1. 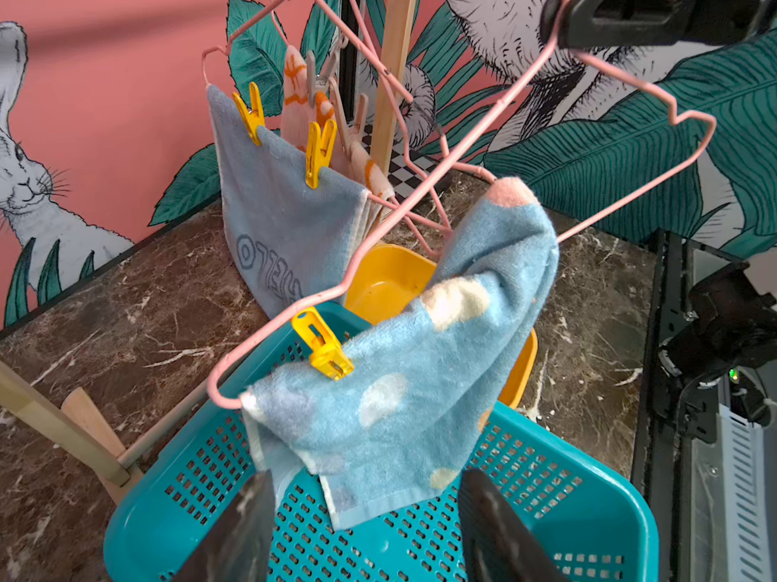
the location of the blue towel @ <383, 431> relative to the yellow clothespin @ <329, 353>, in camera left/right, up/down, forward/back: 3cm right, 6cm down and 6cm forward
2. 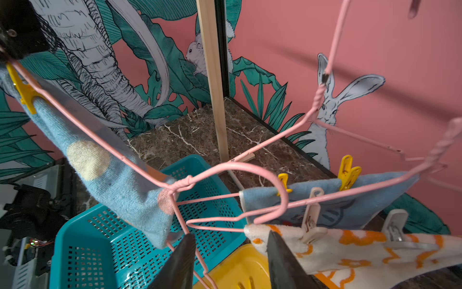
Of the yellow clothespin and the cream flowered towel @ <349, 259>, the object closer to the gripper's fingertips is the cream flowered towel.
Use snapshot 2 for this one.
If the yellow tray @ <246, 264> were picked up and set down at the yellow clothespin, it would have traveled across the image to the right.
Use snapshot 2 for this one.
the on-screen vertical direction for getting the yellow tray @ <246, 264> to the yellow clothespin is up
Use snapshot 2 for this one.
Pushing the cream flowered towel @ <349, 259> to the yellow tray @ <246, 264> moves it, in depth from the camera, farther
